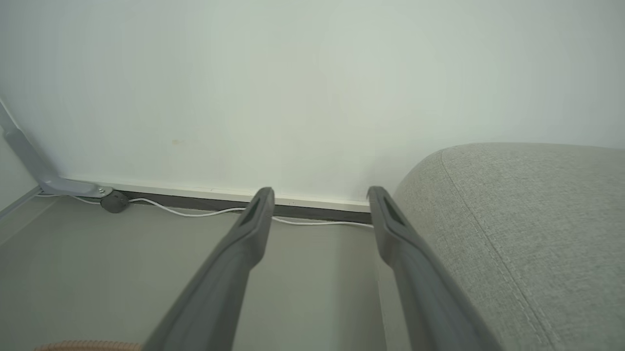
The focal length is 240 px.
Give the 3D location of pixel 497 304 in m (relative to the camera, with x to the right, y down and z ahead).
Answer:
(0.114, 0.081, 0.145)

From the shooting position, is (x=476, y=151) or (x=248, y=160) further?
(x=248, y=160)

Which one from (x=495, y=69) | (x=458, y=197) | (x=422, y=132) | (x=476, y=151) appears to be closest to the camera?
(x=458, y=197)

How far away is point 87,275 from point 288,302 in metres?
0.383

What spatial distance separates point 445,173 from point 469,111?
0.692 feet

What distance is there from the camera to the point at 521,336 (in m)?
0.127

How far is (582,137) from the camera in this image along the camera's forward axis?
386 millimetres

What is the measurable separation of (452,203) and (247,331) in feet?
1.163

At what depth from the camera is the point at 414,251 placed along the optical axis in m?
0.073

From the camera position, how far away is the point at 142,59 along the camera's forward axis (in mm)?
390

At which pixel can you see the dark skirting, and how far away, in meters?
[322, 212], 0.546 meters

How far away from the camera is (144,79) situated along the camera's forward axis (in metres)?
0.410

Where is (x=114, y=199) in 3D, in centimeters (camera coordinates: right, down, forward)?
(-45.6, 5.9, 54.8)

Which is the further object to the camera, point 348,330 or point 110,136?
point 110,136

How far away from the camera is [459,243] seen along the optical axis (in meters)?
0.188

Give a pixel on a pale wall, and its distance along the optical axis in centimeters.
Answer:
(293, 87), 39.6 centimeters

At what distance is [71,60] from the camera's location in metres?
0.400

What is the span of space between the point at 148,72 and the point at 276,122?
230 mm

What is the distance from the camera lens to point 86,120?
0.471m
